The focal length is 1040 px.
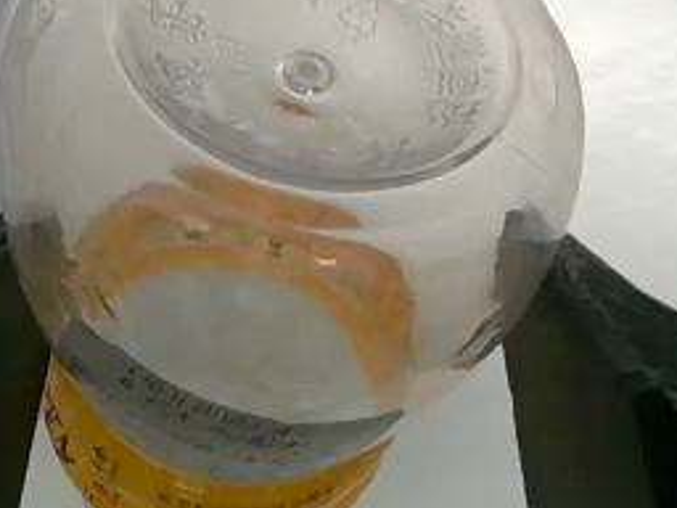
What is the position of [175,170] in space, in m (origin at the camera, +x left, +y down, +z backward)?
(0.018, -0.009, -0.112)

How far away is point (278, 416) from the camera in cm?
11.6

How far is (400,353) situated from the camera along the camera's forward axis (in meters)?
0.119

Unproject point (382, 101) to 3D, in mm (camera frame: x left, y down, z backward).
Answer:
(-5, -18, -119)

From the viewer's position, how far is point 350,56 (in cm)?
12.0

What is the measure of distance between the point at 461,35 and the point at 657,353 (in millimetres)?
49

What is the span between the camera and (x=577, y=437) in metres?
0.106

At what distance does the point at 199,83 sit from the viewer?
115mm

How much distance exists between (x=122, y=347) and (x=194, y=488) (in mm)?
27

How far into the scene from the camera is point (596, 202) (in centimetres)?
33.7

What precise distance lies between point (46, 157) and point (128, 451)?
38 mm

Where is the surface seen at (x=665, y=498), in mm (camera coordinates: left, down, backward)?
(-24, 18, -80)

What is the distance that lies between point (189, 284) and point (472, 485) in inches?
9.86

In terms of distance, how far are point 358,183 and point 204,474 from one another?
0.140 feet

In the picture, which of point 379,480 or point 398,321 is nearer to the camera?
point 398,321

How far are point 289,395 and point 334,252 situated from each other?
0.053 ft

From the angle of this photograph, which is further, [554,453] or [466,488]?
[466,488]

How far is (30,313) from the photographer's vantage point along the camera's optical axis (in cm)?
13.4

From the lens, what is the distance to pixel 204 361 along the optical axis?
0.114 m

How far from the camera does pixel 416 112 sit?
0.120 meters
